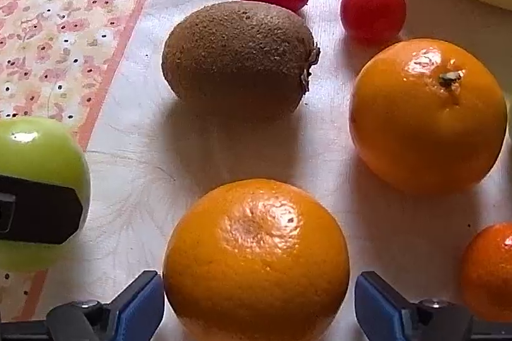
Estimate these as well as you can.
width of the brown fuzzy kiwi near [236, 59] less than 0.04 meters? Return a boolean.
false
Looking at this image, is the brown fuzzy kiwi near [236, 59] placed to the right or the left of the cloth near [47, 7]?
right
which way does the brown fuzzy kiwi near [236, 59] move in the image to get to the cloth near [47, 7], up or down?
up
